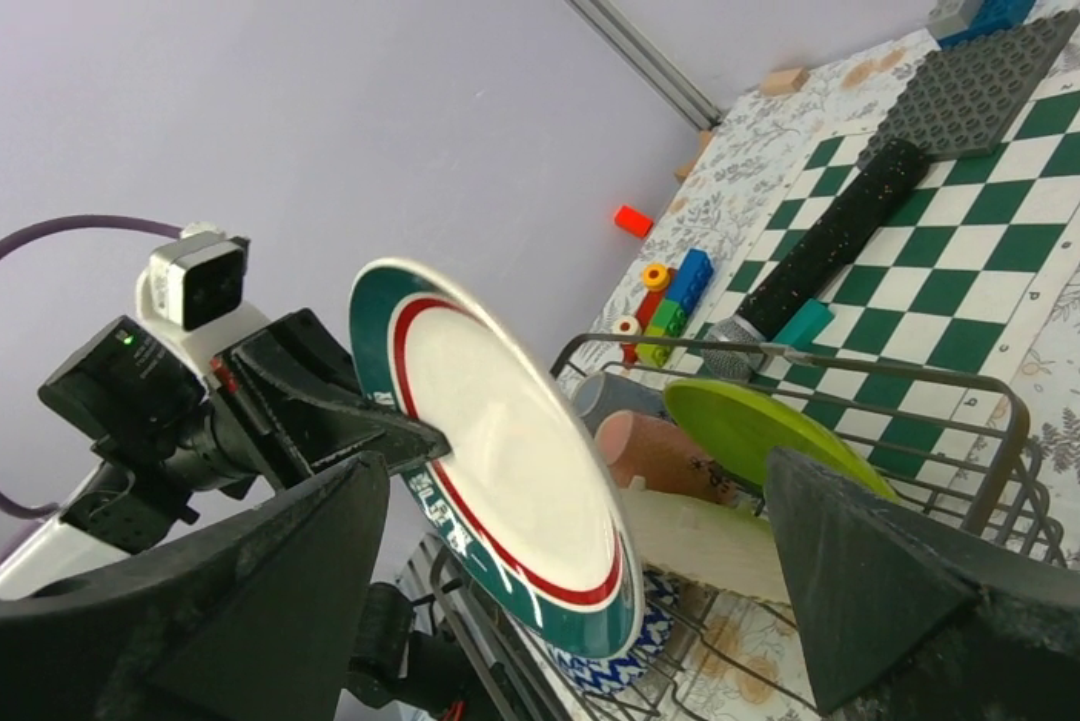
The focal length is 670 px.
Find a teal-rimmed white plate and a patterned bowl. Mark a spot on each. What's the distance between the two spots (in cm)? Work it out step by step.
Teal-rimmed white plate: at (516, 495), depth ≈ 31.9 cm
Patterned bowl: at (598, 675), depth ≈ 44.5 cm
Offset across the image ≈ 15.0 cm
Depth offset = 44.5 − 31.9 = 12.6 cm
Distance = √(offset across the image² + depth offset²) = √(15.0² + 12.6²) = 19.6 cm
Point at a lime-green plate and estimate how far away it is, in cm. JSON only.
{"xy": [728, 415], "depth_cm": 35.2}
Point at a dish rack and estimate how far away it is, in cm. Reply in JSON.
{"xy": [991, 500], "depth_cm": 23.2}
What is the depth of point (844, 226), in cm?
51.9
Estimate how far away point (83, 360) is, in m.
0.37
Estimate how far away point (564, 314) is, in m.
0.96
